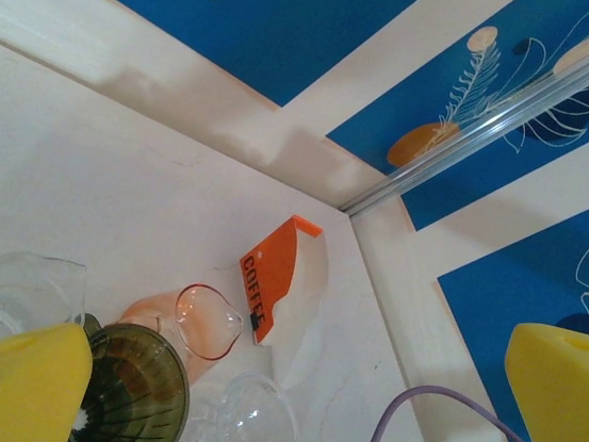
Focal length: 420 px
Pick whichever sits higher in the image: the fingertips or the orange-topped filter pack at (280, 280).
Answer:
The orange-topped filter pack at (280, 280) is higher in the image.
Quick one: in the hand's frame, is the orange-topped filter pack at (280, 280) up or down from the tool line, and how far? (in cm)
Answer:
In the end effector's frame, the vertical correction needed to align with the orange-topped filter pack at (280, 280) is 27 centimeters down.
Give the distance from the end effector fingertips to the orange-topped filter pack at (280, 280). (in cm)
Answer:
Looks like 45 centimeters.
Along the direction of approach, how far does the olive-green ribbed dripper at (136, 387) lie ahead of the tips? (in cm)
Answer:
I'd say 17 centimeters.
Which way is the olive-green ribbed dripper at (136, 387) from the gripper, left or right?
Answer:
Left for the olive-green ribbed dripper at (136, 387).
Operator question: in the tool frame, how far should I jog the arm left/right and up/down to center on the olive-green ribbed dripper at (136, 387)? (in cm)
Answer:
Shift 13 centimeters to the left and 22 centimeters down.
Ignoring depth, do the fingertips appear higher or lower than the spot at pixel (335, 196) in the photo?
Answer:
The fingertips are lower in the photo.
